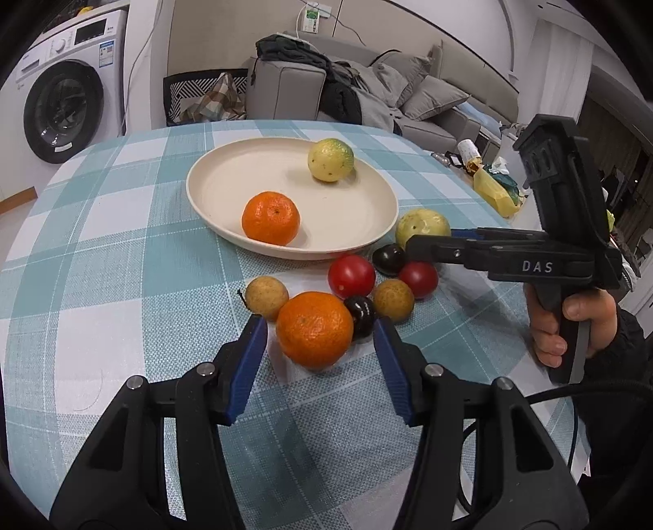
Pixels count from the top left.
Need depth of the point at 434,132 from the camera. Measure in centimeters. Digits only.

117.1

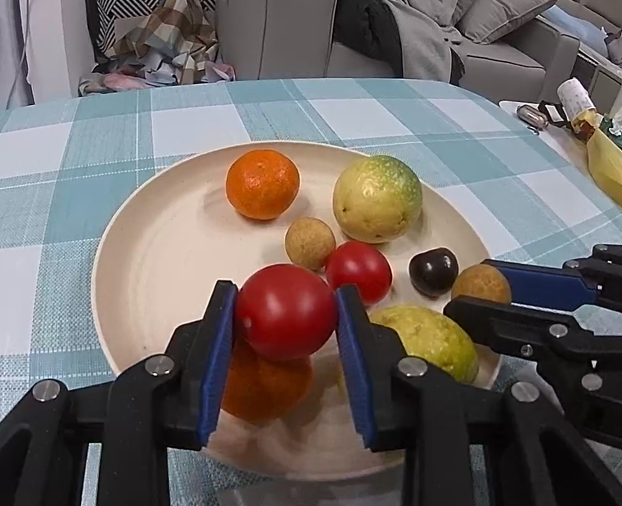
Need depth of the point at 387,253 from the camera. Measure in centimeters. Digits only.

21.4

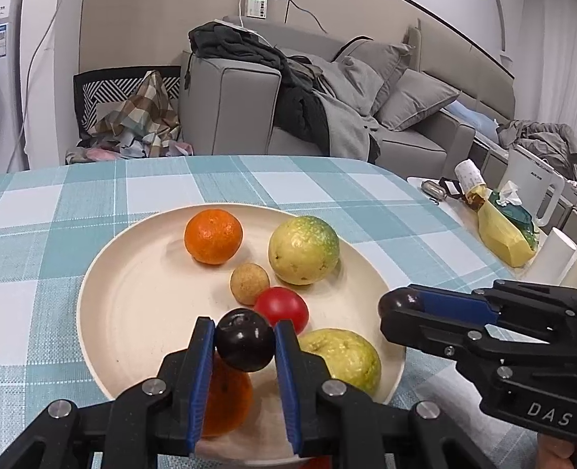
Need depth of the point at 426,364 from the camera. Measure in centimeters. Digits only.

19.3

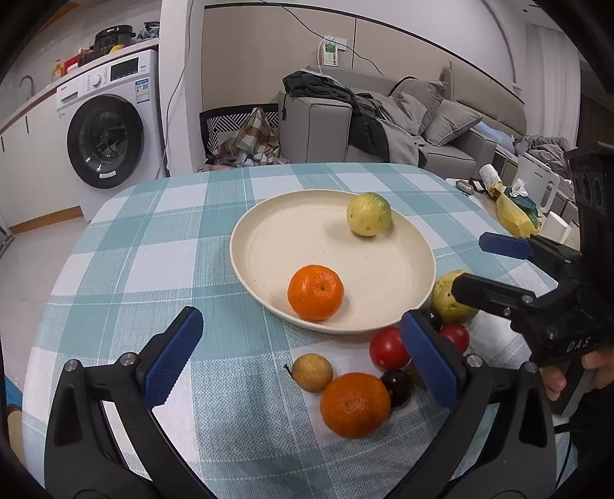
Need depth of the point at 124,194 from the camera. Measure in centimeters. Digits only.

33.1

